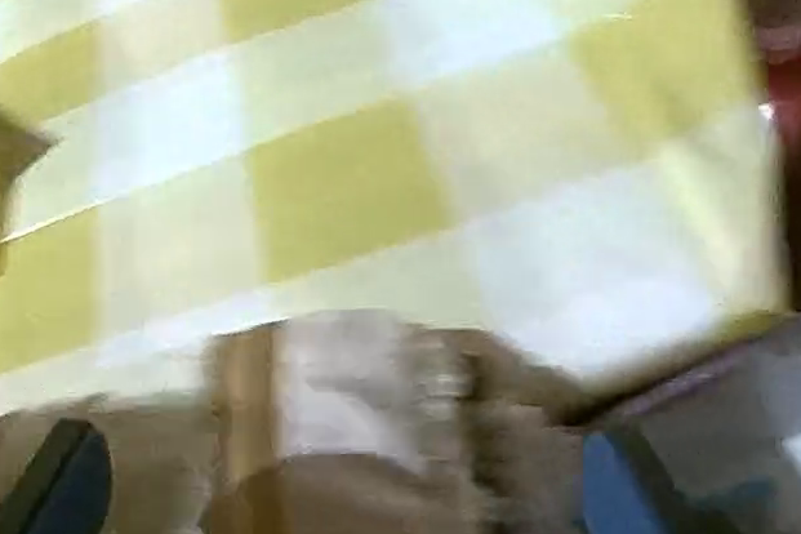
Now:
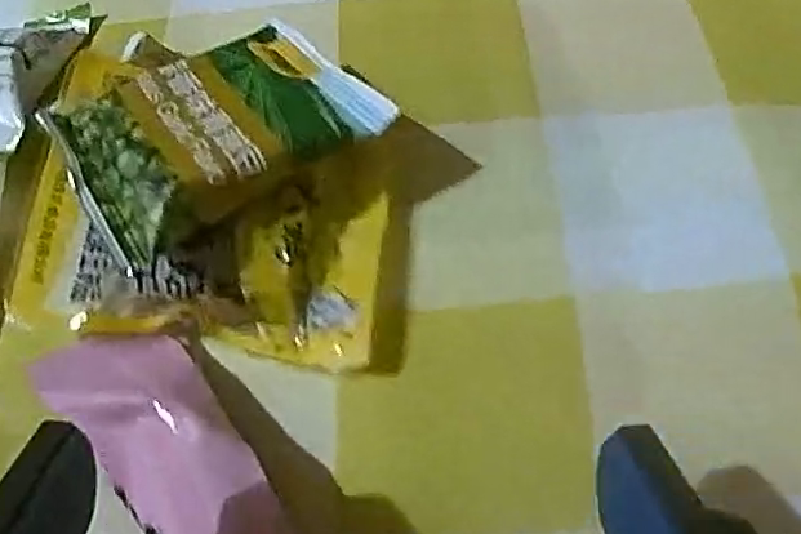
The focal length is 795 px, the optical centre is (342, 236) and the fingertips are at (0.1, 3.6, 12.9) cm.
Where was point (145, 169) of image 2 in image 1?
out of view
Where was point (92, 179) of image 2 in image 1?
out of view
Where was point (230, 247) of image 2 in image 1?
out of view
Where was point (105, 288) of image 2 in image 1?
out of view
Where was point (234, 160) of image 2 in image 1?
out of view
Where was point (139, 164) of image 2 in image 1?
out of view
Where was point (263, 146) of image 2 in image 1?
out of view
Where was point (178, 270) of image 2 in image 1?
out of view
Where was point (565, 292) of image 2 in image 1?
[93, 203]
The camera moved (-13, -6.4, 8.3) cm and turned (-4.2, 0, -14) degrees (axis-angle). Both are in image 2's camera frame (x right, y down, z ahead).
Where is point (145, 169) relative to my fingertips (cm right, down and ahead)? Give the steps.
Match in image 1: out of view, so can't triangulate
Depth by eye ≈ 16.8 cm
Right of the camera ≈ -4.3 cm
Down from the camera ≈ -1.5 cm
From the fingertips = (right, down, depth) − fingertips = (-4.3, -1.5, 16.8) − (0.1, 3.6, 12.9) = (-4.4, -5.1, 3.9) cm
Between the fingers? no
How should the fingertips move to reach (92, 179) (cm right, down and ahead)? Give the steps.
Match in image 1: out of view, so can't triangulate
Depth by eye ≈ 17.2 cm
Right of the camera ≈ -5.6 cm
Down from the camera ≈ -1.3 cm
From the fingertips = (right, down, depth) − fingertips = (-5.6, -1.3, 17.2) − (0.1, 3.6, 12.9) = (-5.7, -4.9, 4.3) cm
Between the fingers? no
